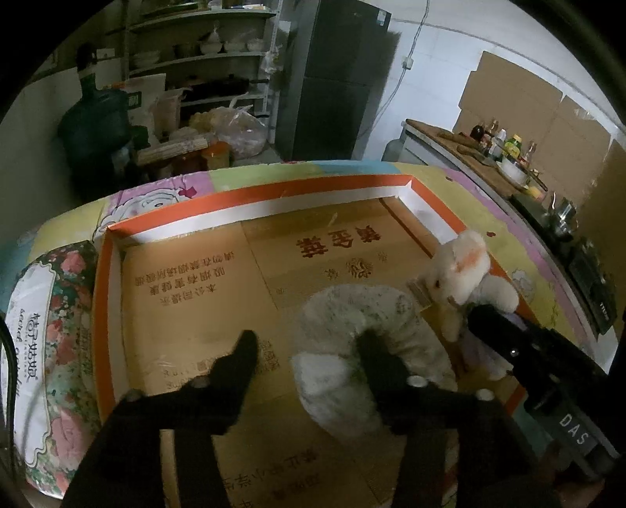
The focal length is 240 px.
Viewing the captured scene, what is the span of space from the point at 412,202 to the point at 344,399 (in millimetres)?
223

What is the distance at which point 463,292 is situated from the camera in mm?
127

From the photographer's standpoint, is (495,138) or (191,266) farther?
(495,138)

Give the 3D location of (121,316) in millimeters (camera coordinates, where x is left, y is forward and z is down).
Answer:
(125, 120, 28)

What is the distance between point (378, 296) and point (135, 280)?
0.17m

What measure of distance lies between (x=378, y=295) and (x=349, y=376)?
0.05m

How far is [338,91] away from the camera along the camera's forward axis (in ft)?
4.54

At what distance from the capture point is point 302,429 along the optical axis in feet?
0.35

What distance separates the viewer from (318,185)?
0.650 ft

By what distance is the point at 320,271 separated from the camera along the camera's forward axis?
0.17 metres

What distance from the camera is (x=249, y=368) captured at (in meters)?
0.09

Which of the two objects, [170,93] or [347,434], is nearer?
[347,434]

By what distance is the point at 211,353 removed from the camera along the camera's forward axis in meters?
0.12

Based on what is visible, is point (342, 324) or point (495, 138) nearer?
point (342, 324)

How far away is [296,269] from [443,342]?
0.12 metres

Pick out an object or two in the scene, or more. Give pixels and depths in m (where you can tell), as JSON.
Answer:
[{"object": "shallow cardboard box", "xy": [258, 203], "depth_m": 0.183}, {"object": "floral-wrapped package", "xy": [42, 332]}, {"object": "curved floral neck pillow", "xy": [352, 312], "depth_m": 0.129}]

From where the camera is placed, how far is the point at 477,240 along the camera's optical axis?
0.13m

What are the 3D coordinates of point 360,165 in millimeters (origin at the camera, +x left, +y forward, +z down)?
(-68, 304, -149)
